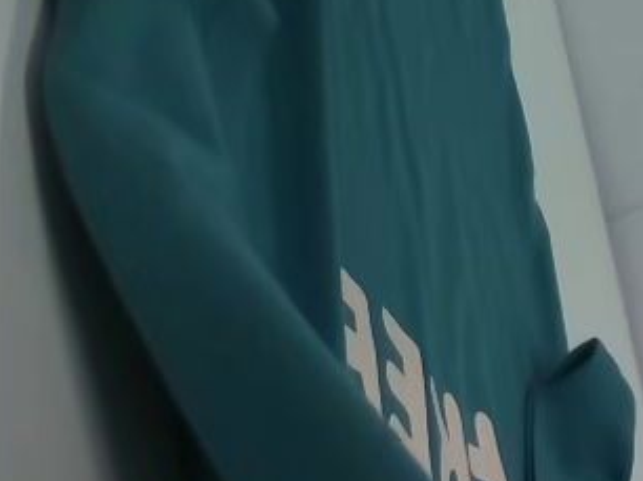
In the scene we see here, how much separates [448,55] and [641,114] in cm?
48.7

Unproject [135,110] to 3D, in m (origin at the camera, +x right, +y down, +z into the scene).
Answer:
(-0.038, -0.027, 0.259)

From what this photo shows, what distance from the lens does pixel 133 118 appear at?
0.255m

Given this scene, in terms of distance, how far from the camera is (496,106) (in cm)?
72.7

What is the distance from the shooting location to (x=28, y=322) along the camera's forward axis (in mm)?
237

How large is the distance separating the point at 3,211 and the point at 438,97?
380 mm

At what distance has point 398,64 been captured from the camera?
0.545 m

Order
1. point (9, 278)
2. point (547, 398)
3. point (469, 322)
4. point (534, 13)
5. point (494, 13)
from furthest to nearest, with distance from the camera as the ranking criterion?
point (534, 13) > point (494, 13) > point (547, 398) > point (469, 322) > point (9, 278)

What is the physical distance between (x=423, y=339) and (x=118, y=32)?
0.740 feet

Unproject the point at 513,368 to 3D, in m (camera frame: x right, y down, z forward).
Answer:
(0.086, 0.057, 0.580)

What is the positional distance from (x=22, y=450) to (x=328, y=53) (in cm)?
21.4

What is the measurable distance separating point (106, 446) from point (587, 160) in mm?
856

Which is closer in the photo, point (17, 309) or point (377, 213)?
point (17, 309)

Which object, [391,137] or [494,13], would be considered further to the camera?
[494,13]

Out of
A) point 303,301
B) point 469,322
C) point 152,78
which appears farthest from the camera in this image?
point 469,322

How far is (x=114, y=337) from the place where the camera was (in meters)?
0.264

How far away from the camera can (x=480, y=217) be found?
603mm

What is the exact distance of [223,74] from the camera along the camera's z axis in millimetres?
337

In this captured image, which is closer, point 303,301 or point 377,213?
point 303,301

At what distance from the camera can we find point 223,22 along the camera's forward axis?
330 millimetres

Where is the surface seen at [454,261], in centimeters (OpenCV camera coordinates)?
(5.6, 0.9, 53.7)

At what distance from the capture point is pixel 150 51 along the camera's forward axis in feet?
0.917

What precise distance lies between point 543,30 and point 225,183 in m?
0.768
